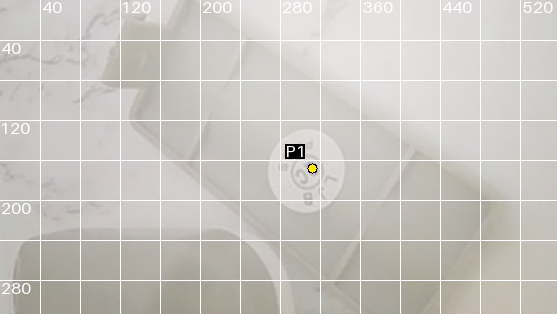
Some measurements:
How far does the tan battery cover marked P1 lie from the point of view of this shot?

Looks like 10.2 cm.

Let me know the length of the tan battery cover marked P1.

It's about 5.8 cm long.

